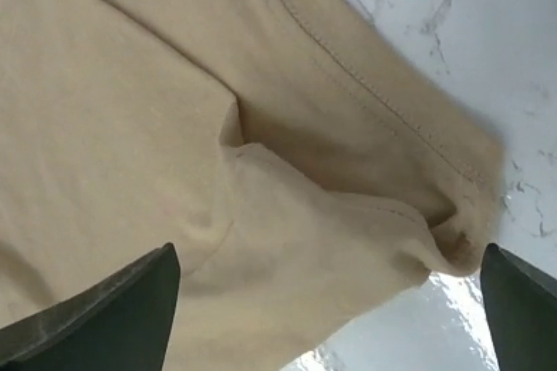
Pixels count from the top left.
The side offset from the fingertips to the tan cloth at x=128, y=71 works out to 4 inches to the left.
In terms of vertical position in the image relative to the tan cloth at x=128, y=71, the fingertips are further down.
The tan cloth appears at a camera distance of 10 inches.
